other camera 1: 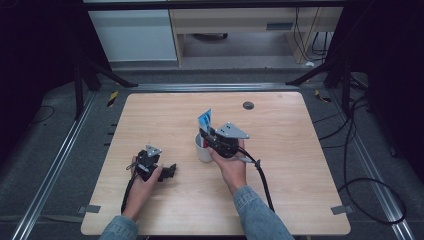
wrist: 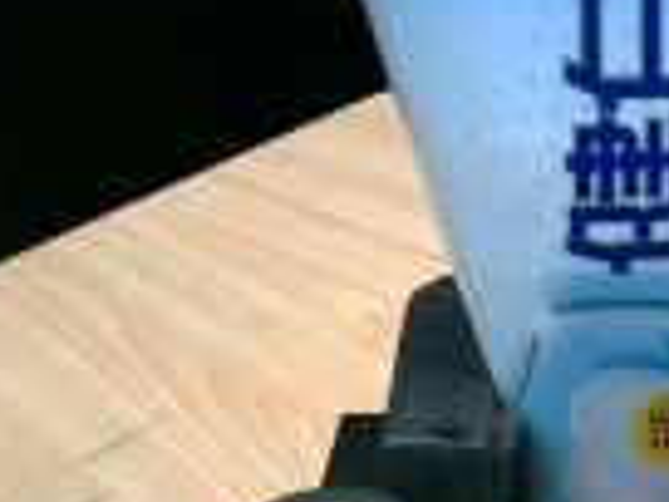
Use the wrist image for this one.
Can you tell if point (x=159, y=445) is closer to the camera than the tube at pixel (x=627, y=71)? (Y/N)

N.

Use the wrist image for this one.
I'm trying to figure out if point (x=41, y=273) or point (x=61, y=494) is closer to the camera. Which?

Point (x=61, y=494).

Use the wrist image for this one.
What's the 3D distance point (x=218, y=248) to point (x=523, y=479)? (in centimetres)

38.0 cm.

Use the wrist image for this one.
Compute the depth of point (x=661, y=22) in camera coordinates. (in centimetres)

6.9 cm.

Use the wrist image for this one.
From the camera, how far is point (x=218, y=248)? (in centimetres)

45.7 cm.

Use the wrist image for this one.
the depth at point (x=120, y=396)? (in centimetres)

37.5 cm.

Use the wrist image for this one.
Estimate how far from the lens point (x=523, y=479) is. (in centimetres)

8.2 cm.

